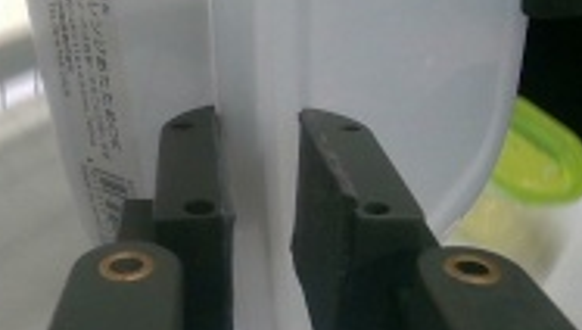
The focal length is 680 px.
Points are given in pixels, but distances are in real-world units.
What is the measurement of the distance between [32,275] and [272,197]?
0.243 metres

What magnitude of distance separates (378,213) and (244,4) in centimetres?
4.4

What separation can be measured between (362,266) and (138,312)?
3.0cm

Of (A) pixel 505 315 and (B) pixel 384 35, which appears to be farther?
(B) pixel 384 35

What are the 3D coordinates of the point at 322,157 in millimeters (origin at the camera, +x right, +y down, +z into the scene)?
(4, -1, 98)

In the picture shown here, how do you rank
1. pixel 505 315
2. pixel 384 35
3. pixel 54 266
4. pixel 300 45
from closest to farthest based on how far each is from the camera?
1. pixel 505 315
2. pixel 300 45
3. pixel 384 35
4. pixel 54 266

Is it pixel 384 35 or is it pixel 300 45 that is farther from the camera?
pixel 384 35

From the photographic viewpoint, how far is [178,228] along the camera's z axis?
82 millimetres

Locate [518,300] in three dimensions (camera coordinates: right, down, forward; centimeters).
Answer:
(2.3, 1.4, 7.3)

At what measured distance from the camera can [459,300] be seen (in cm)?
7.2

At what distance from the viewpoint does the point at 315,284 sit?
95 millimetres

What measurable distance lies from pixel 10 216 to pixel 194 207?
11.56 inches

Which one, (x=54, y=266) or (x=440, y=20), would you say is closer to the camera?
(x=440, y=20)

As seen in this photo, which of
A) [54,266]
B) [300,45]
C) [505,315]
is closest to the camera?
[505,315]

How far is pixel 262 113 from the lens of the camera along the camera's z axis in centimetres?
11.6

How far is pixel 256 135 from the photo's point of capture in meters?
0.117

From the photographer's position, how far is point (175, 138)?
10.2 cm

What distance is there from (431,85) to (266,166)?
0.302ft

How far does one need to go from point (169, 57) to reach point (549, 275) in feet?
1.344

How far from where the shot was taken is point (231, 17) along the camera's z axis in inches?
4.40

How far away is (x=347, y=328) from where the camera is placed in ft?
0.284

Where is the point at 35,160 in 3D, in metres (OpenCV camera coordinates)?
(-0.148, -0.003, 0.378)

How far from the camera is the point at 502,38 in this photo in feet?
0.700
